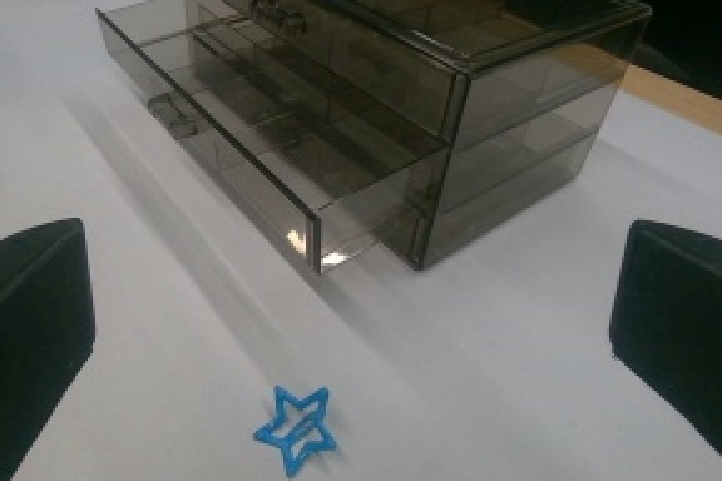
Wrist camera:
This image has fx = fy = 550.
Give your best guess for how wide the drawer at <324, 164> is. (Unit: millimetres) roughly 79 millimetres
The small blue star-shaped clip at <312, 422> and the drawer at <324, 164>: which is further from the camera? The drawer is the more distant one.
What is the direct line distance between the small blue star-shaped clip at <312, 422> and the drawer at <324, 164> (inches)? It comes to 5.4 inches.
